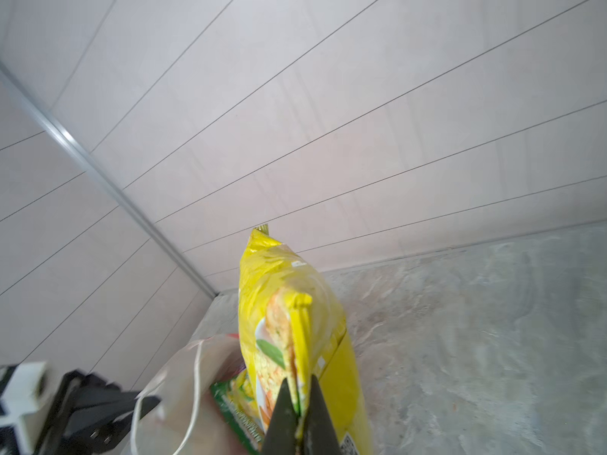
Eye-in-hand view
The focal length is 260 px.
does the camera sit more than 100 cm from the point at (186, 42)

No.

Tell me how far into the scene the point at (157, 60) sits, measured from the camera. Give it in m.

0.537

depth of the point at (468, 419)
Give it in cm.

33.2

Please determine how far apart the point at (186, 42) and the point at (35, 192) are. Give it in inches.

21.7

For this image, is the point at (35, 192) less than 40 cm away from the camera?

No.

